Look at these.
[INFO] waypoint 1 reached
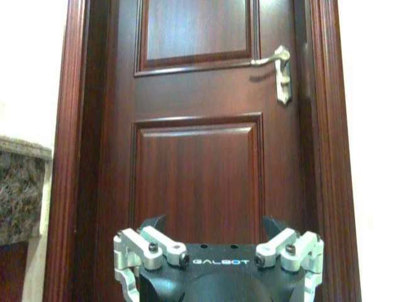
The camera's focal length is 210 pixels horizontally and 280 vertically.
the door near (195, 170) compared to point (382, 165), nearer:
point (382, 165)
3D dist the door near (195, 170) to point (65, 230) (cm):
40.5
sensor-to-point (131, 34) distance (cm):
76.3
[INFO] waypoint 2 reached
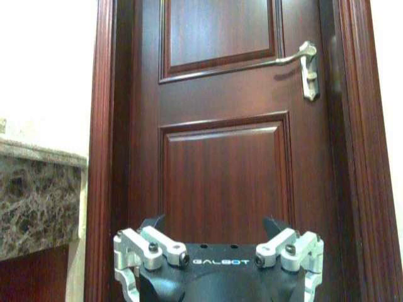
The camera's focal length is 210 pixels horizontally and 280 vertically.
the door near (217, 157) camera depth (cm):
68.7
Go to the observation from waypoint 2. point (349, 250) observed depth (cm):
51.9
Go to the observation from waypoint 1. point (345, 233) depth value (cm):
48.1
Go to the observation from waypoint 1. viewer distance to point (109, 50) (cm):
76.7
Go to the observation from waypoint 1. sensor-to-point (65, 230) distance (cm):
59.5
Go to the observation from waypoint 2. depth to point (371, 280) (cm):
46.1
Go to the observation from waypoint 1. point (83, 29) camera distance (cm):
67.3
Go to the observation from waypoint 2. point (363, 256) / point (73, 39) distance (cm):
103.8
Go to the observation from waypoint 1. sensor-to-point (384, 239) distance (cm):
48.5
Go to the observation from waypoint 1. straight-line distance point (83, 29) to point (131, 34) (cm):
15.7
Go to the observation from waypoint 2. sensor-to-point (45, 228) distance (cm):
54.2
